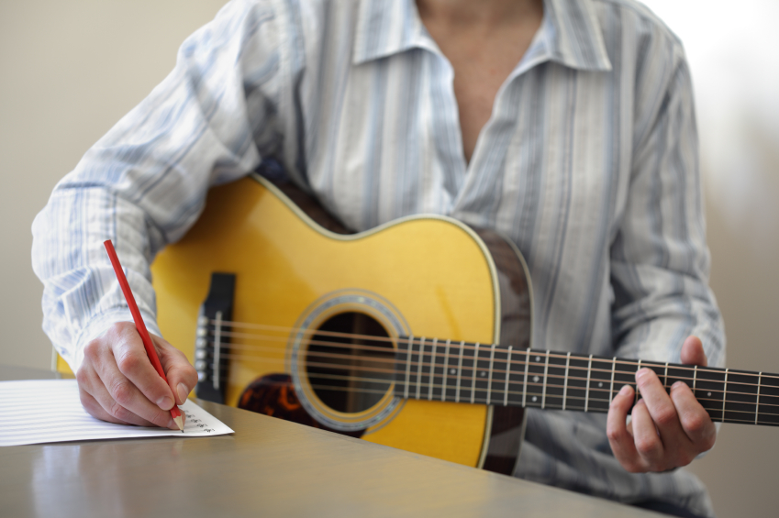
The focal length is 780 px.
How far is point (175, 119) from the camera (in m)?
0.89
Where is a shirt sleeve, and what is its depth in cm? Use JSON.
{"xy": [663, 235], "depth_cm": 95.9}
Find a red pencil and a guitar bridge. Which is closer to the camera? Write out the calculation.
Red pencil: at (139, 325), depth ≈ 60.3 cm
Guitar bridge: at (214, 338), depth ≈ 85.8 cm
Comparison: 60.3 < 85.8
Closer to the camera: red pencil
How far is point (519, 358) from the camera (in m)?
0.75
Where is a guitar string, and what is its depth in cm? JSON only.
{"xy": [448, 367], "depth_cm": 77.6}
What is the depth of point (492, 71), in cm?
96.0
